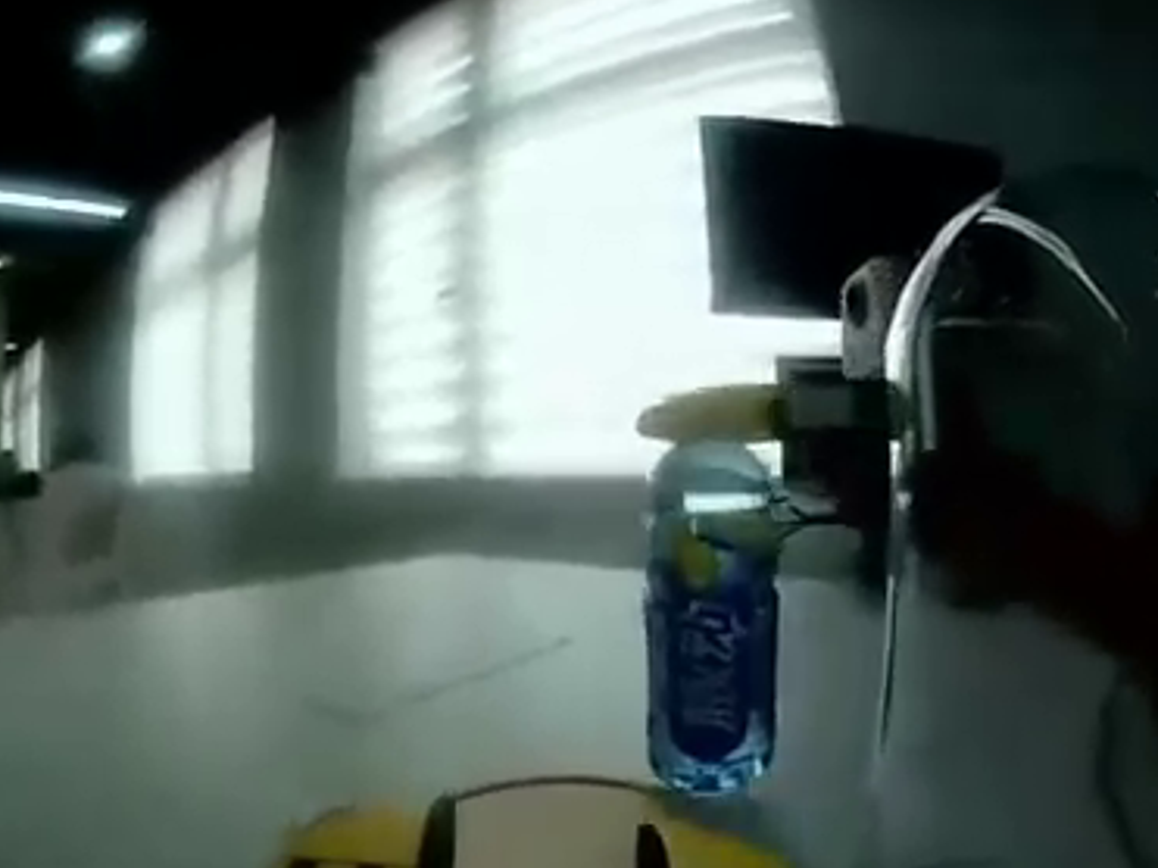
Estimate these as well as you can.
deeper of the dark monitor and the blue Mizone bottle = the dark monitor
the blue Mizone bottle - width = 6 cm
